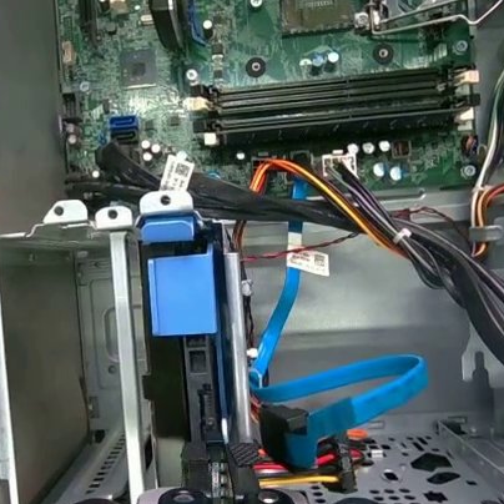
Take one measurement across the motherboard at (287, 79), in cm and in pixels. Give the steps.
Real size ≈ 24.0 cm
Opposite edges: (61, 79), (475, 79)
Apparent size = 475 - 61 = 414 px
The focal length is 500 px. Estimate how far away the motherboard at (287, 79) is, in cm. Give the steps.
Distance = focal length · real size / apparent size = 500 · 24.0 / 414 = 29.0 cm
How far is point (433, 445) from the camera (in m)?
0.28
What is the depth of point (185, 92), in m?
0.30
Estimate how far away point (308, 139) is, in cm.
29.0
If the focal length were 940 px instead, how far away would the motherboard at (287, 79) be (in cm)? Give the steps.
Distance = focal length · real size / apparent size = 940 · 24.0 / 414 = 54.5 cm
